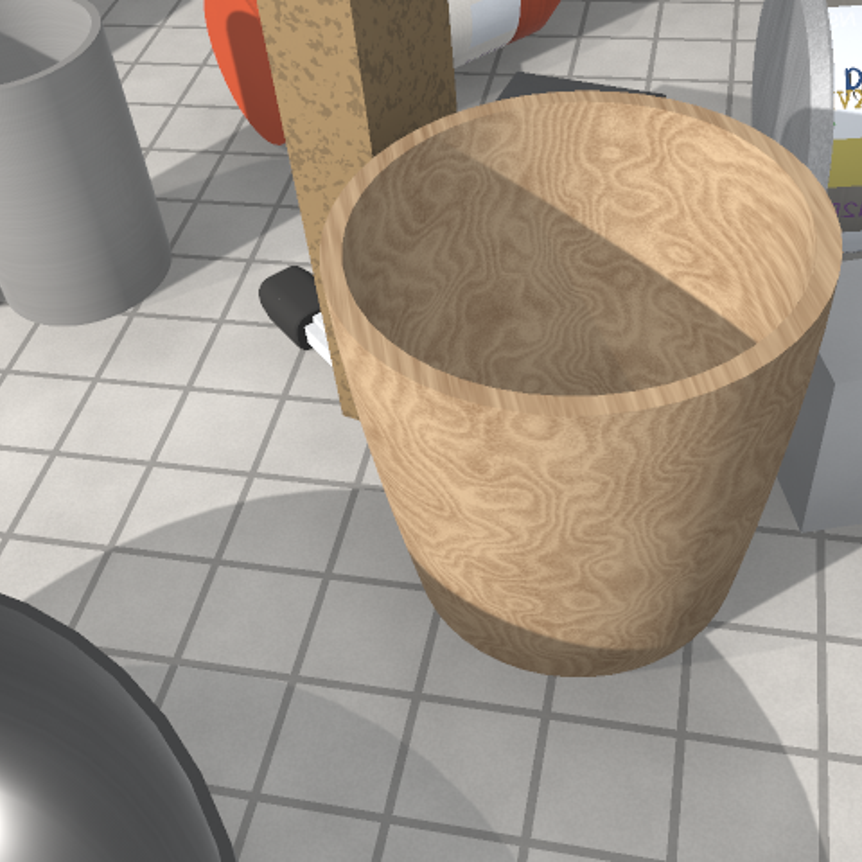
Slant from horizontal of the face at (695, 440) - 88°
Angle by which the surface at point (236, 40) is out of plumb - 0°
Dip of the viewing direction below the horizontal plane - 47°
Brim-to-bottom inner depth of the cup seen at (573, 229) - 9.5 centimetres
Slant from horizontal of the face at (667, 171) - 87°
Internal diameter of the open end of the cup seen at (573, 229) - 9.1 centimetres
